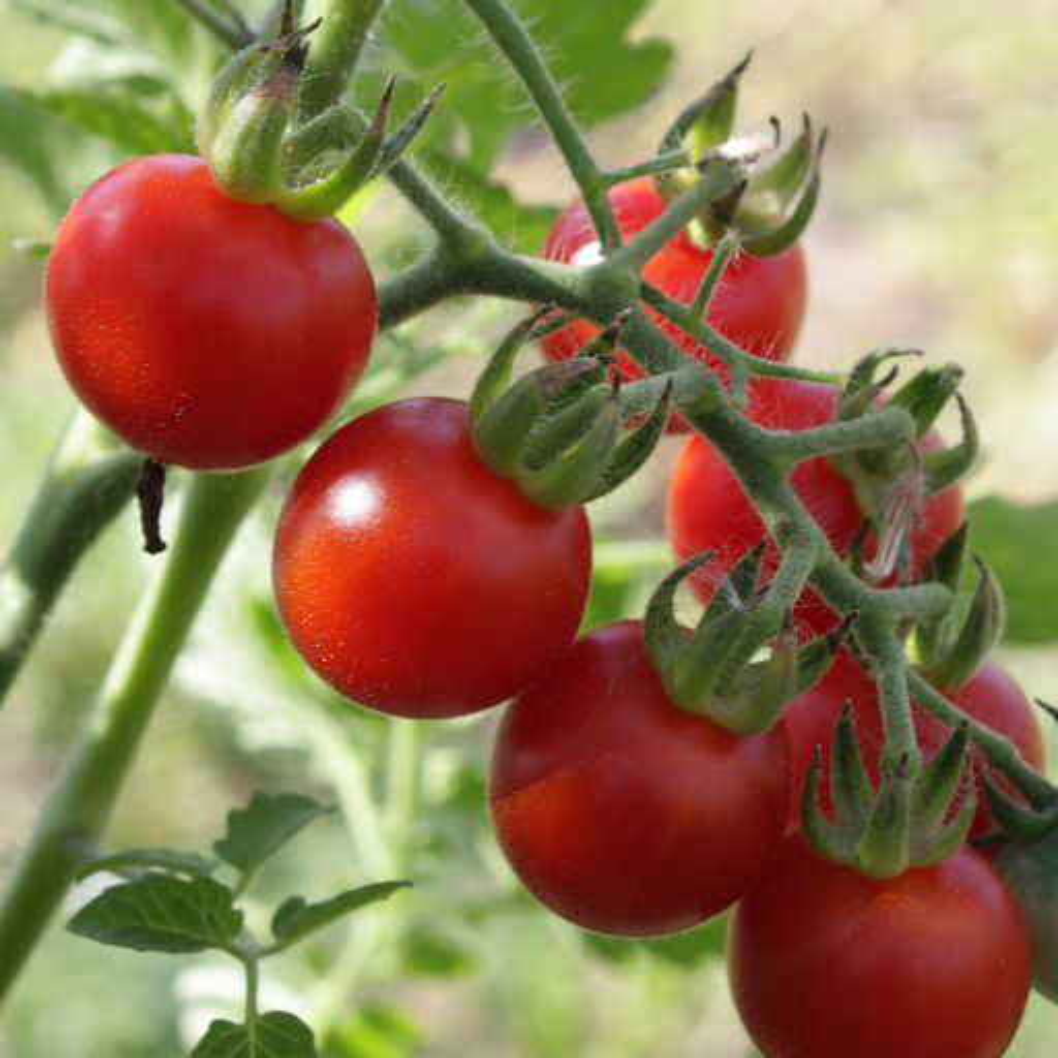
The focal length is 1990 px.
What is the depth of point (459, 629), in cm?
17.2
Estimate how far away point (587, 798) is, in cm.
18.0
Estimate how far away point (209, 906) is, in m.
0.196
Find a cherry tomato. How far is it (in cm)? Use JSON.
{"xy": [203, 317], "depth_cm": 16.4}
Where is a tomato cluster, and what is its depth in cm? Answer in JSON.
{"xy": [519, 585], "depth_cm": 17.3}
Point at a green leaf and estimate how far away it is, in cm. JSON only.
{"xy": [162, 914], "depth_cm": 19.4}
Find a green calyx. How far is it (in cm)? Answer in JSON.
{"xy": [288, 145], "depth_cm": 16.9}
